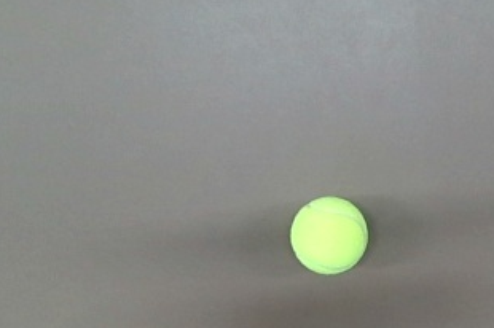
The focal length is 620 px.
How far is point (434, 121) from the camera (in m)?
0.542
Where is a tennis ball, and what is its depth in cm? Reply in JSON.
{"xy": [330, 228], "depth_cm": 48.0}
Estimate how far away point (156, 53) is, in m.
0.537
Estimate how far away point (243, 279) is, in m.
0.573
